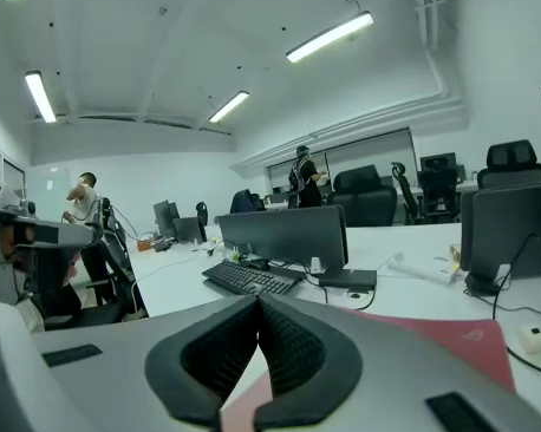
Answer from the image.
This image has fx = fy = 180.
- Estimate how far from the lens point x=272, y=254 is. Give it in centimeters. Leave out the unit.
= 86.2
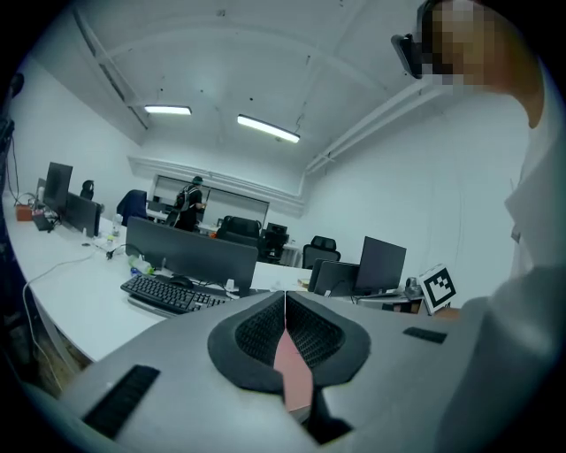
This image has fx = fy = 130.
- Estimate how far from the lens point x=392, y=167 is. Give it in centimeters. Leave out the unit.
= 139.8
